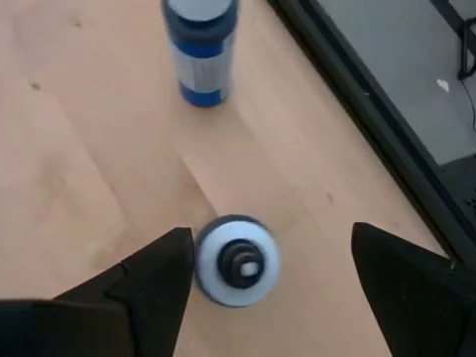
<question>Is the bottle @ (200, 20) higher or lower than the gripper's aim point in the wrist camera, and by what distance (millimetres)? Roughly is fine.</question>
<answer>71 millimeters up</answer>
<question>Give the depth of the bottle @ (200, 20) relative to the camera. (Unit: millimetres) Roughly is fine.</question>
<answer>132 millimeters</answer>
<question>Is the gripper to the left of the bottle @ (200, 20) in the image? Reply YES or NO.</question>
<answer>NO</answer>
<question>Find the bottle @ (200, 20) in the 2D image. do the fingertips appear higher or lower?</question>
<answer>lower</answer>
